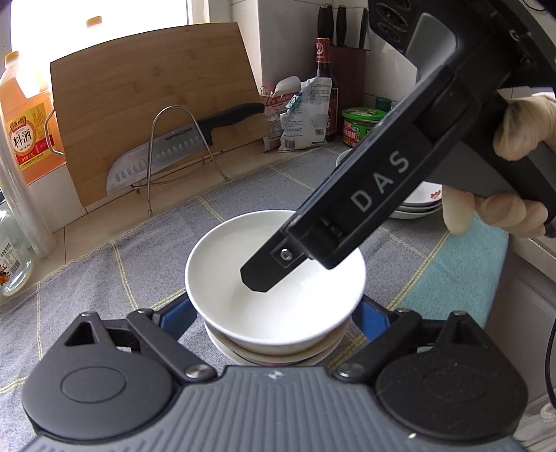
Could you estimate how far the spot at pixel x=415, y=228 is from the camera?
0.324 m.
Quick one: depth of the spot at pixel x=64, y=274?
0.269 m.
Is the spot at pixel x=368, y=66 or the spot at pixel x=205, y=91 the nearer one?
The spot at pixel x=205, y=91.
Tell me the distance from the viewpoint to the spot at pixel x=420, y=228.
0.326 m.
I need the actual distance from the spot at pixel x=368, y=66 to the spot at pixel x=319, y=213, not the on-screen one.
0.663 m.
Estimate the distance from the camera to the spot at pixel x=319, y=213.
0.073 m.
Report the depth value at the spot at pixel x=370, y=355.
0.067 m.
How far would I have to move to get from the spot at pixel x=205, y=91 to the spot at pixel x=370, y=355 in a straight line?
0.440 m.
